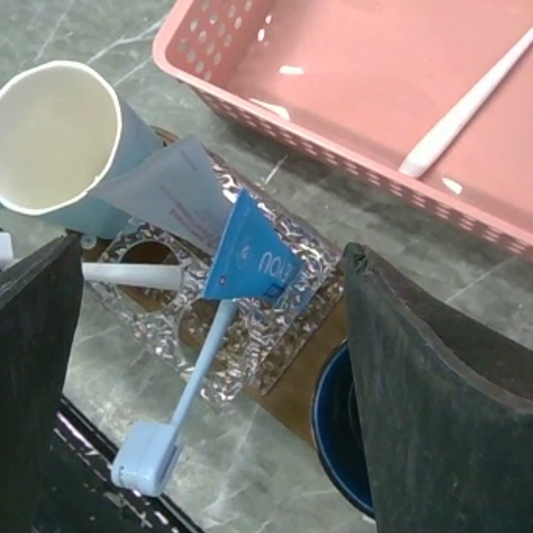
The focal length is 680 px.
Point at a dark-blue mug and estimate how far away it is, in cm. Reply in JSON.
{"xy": [339, 441], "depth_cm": 31.1}
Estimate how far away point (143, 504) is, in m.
0.419
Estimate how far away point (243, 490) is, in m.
0.408
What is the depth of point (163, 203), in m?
0.290
